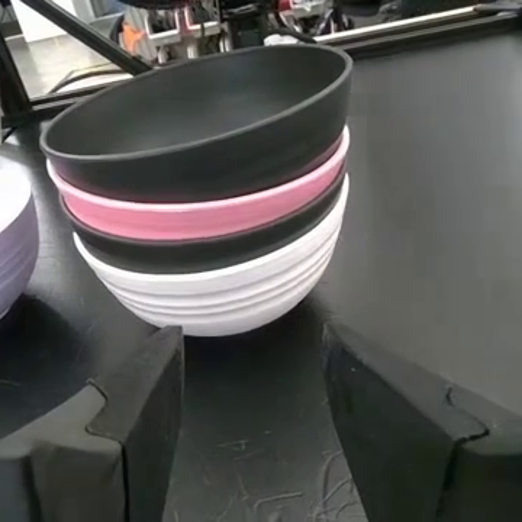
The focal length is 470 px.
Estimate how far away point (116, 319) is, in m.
0.309
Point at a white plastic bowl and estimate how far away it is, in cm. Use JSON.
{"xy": [222, 302], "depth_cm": 21.1}
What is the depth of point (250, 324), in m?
0.228
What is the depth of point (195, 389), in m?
0.250
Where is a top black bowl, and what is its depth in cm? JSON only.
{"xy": [190, 118], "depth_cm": 29.8}
